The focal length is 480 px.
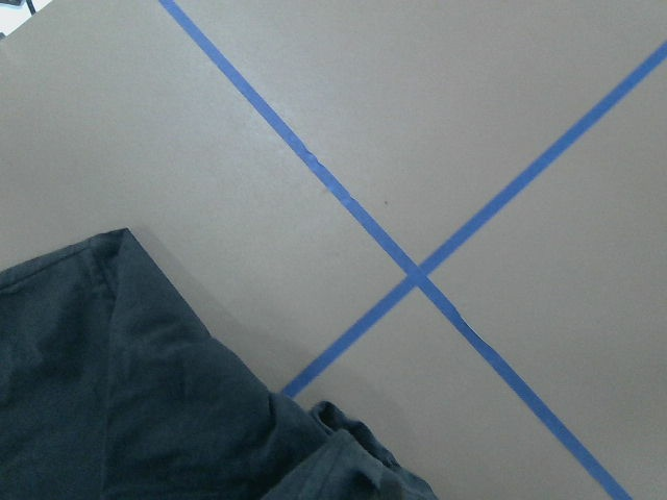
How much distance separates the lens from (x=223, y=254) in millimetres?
372

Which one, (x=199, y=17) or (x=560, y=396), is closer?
(x=560, y=396)

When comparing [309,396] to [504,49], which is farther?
[504,49]

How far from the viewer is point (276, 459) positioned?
31.7cm

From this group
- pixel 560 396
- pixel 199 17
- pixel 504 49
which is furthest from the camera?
pixel 199 17

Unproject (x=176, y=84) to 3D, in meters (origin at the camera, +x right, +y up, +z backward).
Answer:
(-0.134, 0.139, -0.409)

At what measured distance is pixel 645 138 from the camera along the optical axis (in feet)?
1.20

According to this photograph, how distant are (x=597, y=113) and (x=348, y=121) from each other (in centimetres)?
19.3

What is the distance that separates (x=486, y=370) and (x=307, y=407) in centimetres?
12.9

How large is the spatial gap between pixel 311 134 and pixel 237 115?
0.07 m

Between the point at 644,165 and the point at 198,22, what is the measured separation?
1.252 feet

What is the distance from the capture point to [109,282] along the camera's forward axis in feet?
1.16

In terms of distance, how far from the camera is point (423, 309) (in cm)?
35.2

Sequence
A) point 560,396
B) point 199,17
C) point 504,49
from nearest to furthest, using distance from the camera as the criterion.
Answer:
point 560,396 < point 504,49 < point 199,17

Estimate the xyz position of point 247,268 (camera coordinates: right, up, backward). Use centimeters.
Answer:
(-6.7, -1.5, -36.9)

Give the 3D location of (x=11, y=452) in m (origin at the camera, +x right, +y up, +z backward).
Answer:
(-0.239, -0.151, -0.354)

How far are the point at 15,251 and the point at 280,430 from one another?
0.849ft

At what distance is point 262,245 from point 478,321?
0.561ft

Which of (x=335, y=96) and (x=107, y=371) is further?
(x=335, y=96)

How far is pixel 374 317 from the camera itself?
35.4 cm

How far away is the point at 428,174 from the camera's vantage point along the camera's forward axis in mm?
373

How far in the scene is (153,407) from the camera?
34.5 cm

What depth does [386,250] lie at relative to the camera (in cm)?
36.3
